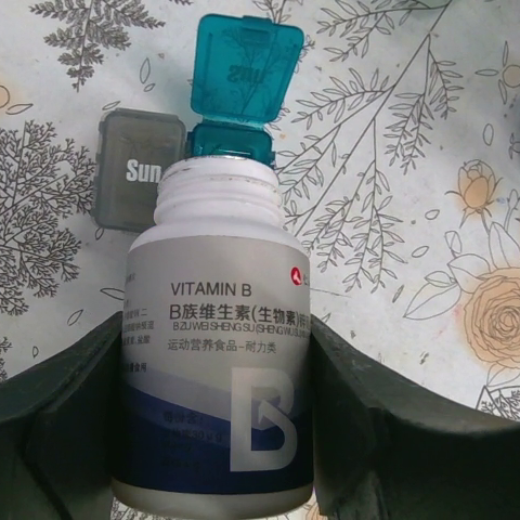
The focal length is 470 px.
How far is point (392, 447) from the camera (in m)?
0.067
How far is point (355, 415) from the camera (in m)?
0.084
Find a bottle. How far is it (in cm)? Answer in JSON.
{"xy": [211, 452], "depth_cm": 9.6}
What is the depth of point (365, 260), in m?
0.183
